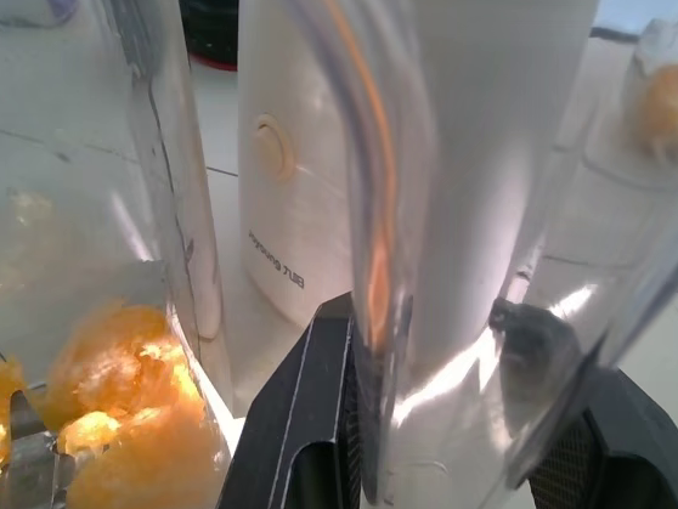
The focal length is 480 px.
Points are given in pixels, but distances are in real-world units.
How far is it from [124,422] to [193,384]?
0.058 feet

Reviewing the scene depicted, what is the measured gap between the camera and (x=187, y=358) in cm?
12.4

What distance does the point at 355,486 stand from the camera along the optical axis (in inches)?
2.58

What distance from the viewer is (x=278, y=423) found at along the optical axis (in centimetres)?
6.2

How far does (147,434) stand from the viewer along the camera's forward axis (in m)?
0.11

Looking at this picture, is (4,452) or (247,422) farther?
(4,452)

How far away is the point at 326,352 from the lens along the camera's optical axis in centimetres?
7.0

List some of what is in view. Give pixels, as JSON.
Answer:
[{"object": "clear curved handle", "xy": [384, 218]}]

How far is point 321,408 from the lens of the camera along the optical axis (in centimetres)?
6.3

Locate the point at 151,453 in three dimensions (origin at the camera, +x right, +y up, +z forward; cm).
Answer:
(-4.3, -4.6, 11.1)

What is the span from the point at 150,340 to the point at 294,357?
0.07 m

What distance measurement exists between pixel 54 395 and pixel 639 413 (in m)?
0.12

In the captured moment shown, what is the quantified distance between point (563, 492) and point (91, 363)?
110mm

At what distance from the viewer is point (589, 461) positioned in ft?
0.20

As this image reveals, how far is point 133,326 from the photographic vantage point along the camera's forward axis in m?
0.13

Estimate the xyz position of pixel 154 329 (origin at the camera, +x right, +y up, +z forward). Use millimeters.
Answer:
(-48, -20, 128)
